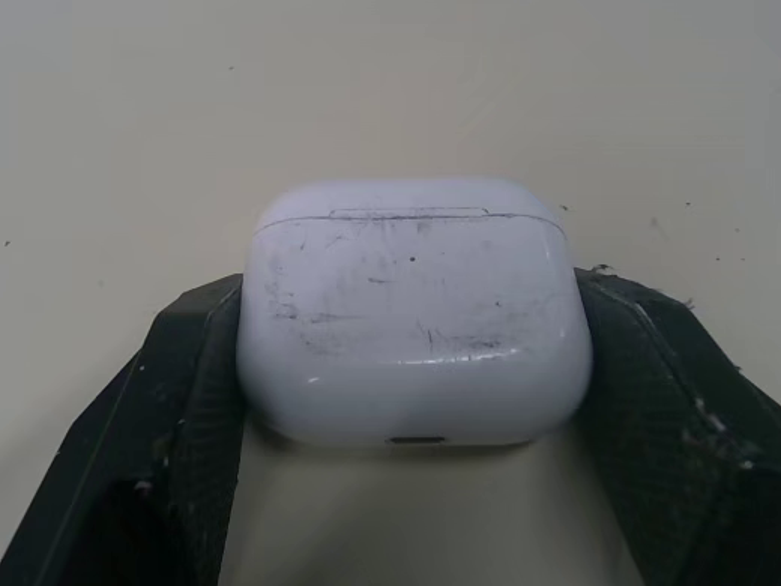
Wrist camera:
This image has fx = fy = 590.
The earbud case near (413, 316) width, in centimetres? Answer: 4.8 centimetres
